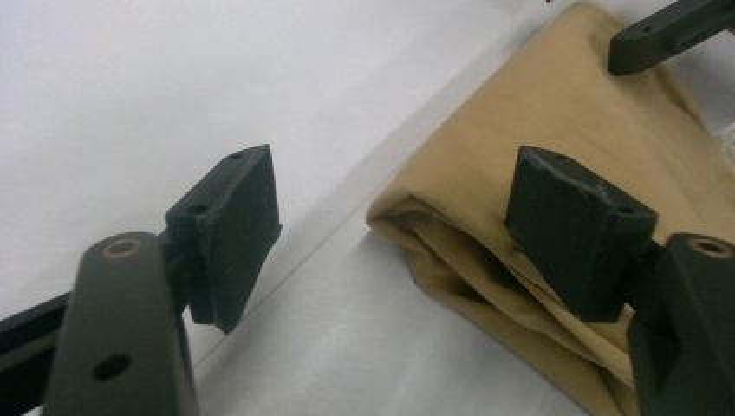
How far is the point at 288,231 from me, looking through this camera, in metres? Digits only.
0.131

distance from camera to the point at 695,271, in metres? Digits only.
0.060

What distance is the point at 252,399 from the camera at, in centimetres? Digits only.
10.7

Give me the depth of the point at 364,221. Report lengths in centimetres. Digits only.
14.0

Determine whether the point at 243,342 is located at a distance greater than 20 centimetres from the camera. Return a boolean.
false

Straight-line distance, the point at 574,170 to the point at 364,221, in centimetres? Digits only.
7.4

